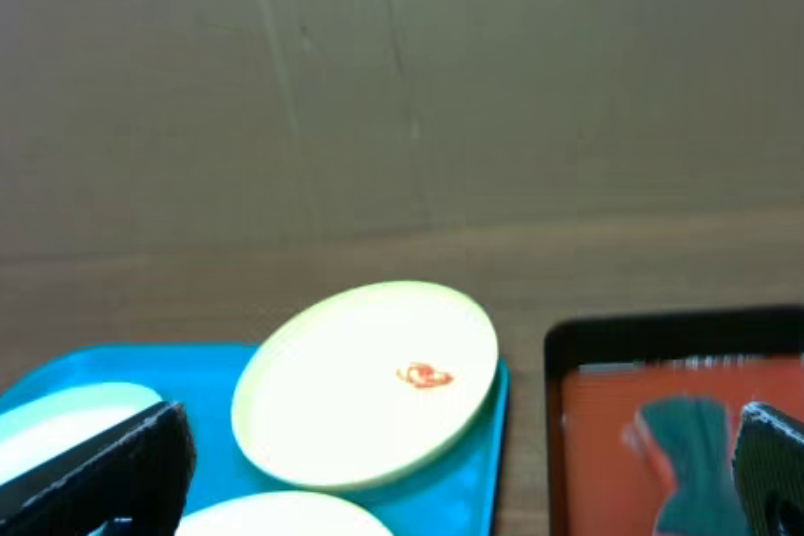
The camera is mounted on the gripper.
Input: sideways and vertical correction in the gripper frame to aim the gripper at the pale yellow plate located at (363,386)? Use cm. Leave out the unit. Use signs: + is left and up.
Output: 7.1, -20.2
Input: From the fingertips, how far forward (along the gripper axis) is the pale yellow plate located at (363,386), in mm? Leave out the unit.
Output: 248
